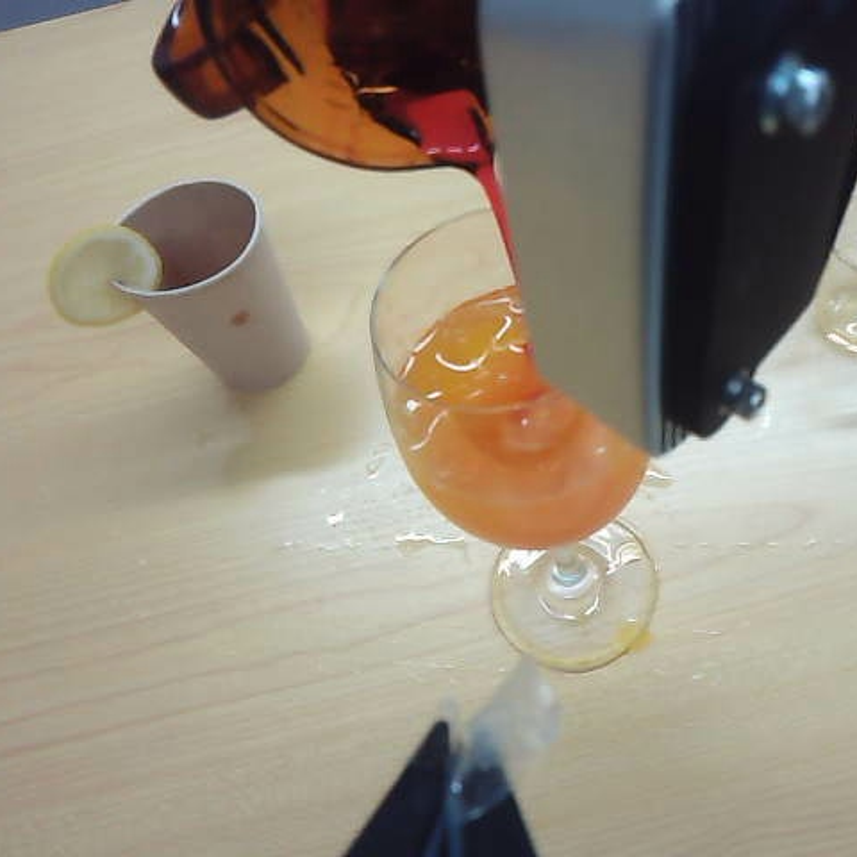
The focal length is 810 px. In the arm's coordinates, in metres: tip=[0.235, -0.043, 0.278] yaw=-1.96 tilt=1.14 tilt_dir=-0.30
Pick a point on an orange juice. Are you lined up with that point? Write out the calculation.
Orange juice: at (522, 438)
Where the gripper would land if lowered vertically: below the picture
Error right in the picture ≈ -0.007 m
Error up in the picture ≈ 0.091 m
Picture right, in the arm's axes = (cos(yaw), sin(yaw)) = (cos(-1.96), sin(-1.96)) = (-0.379, -0.925)
Picture up, in the arm's axes = (-sin(yaw), cos(yaw)) = (0.925, -0.379)
Move = error right * picture right + error up * picture up = -0.007 * (-0.379, -0.925) + 0.091 * (0.925, -0.379) = (0.087, -0.028) m
Goal = tip + move = (0.235, -0.043) + (0.087, -0.028) = (0.322, -0.071) m
Distance to move = sqrt(0.087^2 + (-0.028)^2) = 0.091 m
Lined up (within 0.02 m)? 0.091 >= 0.02, so no
